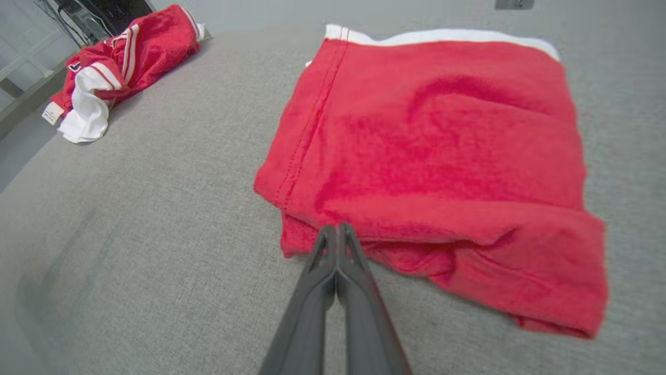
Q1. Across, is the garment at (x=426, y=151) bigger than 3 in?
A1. Yes

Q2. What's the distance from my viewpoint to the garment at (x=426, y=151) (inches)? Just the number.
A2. 4.5

